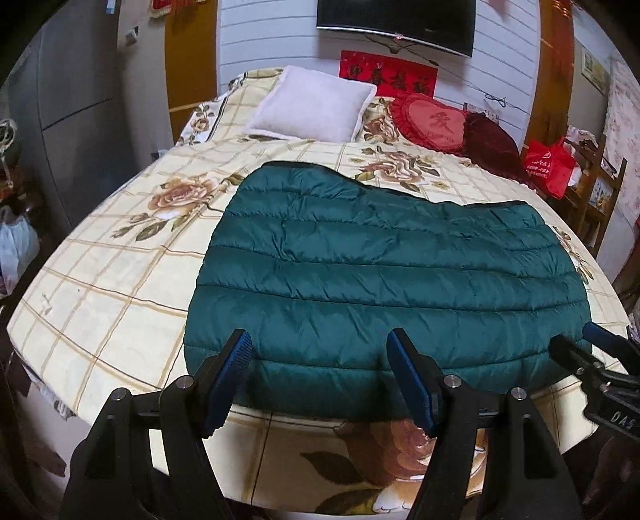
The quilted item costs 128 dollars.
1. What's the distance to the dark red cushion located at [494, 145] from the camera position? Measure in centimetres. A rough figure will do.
91
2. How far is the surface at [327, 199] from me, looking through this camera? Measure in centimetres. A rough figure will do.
24
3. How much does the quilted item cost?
The quilted item costs 128 dollars.
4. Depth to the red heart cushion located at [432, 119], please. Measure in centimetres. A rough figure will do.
92
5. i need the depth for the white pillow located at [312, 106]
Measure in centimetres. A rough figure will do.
74
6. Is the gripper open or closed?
The gripper is open, with its black fingers spread apart.
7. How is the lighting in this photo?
Bright and even over the middle
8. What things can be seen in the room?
There is a bed with a floral cover, a green quilted item, a white pillow, red cushions, a wall-mounted screen, a red bag and a wooden chair.
